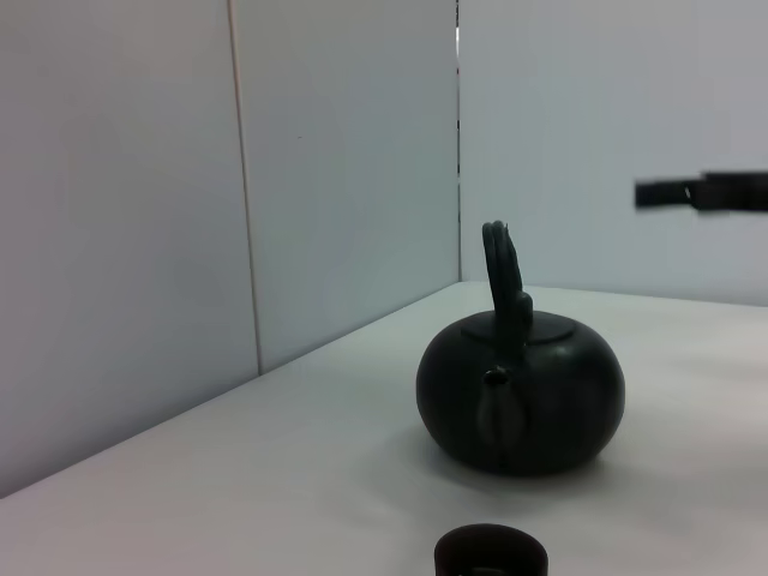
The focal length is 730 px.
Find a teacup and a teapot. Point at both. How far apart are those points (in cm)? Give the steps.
Teacup: pixel (490, 555), depth ≈ 35.6 cm
Teapot: pixel (520, 402), depth ≈ 43.2 cm
Difference in the image plane ≈ 6.9 cm
Depth difference = 43.2 − 35.6 = 7.6 cm
Straight-line distance = √(difference in the image plane² + depth difference²) = √(6.9² + 7.6²) = 10.3 cm
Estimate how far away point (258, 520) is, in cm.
42.7
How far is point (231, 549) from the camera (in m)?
0.40
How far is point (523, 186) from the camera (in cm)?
92.7
